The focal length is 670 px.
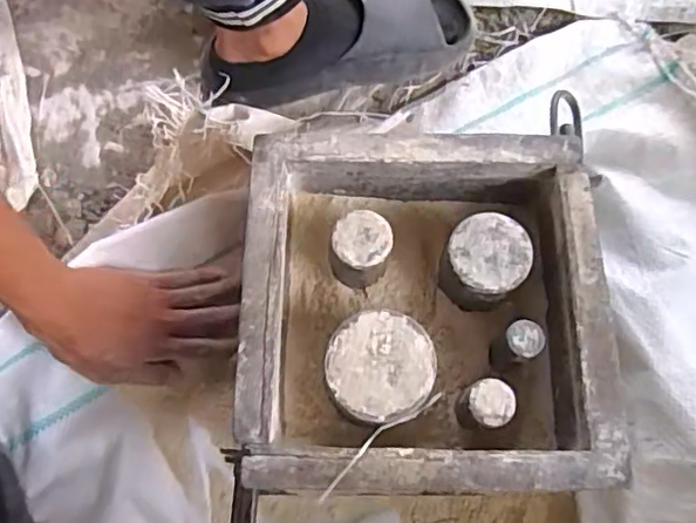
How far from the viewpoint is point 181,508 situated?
0.52m

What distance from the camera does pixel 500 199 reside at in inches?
21.34

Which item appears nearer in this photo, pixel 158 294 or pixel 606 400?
pixel 606 400

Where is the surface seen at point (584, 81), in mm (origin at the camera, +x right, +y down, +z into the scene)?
(224, -171, 626)

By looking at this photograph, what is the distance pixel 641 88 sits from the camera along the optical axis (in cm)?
61.9

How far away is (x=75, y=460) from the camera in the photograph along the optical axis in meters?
0.53

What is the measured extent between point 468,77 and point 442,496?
1.238 ft

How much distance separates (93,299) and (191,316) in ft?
0.29

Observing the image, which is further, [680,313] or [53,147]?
[53,147]

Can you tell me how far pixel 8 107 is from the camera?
619 mm

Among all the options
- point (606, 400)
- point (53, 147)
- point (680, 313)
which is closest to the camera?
point (606, 400)

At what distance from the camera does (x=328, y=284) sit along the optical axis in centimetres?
52.4

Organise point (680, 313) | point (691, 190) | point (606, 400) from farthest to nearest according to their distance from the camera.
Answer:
point (691, 190) → point (680, 313) → point (606, 400)

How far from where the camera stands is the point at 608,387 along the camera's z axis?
0.43m

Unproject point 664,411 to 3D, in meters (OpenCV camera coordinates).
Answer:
(0.225, 0.106, 0.471)

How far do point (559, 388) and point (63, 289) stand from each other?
14.09 inches

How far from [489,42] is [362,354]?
0.36 m

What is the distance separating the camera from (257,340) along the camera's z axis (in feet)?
1.46

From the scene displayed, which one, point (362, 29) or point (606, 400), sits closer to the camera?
point (606, 400)

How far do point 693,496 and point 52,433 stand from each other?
0.47 m

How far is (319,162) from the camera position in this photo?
1.605 ft

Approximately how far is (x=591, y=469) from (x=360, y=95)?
390 mm

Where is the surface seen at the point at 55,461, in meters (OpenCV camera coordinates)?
(-0.228, 0.156, 0.529)
